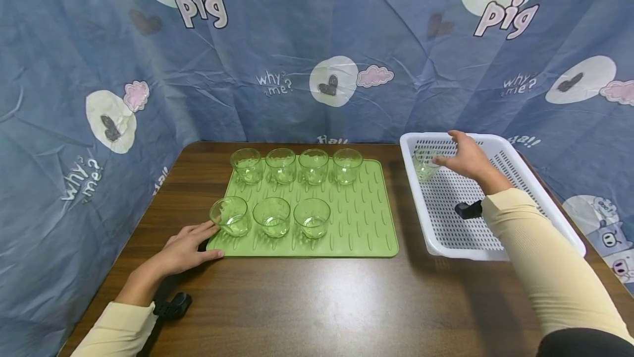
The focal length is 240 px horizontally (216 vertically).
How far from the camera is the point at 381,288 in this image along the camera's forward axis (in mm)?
457

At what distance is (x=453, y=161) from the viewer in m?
0.461

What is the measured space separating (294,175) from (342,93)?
257mm

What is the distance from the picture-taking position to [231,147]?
736mm

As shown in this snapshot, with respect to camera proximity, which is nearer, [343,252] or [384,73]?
[343,252]

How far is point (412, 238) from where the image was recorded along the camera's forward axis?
1.719ft

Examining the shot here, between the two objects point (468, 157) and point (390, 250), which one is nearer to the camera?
point (468, 157)

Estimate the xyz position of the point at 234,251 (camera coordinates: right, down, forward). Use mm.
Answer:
(-186, 167, 494)

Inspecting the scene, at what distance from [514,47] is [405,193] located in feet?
1.344

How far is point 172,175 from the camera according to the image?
25.44 inches

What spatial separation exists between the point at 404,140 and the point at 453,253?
0.996 ft

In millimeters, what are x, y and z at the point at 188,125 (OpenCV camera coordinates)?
(-392, -169, 689)

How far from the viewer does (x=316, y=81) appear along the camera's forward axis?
54.6 cm

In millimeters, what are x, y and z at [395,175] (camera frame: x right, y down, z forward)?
(191, -8, 650)

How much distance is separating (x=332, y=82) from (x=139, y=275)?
1.779 feet

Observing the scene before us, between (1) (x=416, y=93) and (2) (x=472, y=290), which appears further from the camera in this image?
(1) (x=416, y=93)

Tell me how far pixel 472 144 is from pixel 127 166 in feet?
2.259

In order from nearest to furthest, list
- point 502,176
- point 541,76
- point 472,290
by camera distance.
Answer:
point 502,176, point 472,290, point 541,76

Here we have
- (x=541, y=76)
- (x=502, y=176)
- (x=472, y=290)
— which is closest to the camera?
(x=502, y=176)

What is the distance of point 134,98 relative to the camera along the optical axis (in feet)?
1.671

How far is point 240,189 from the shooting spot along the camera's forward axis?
0.605 metres

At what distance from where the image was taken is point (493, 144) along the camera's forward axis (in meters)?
0.599

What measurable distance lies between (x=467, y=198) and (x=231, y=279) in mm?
493
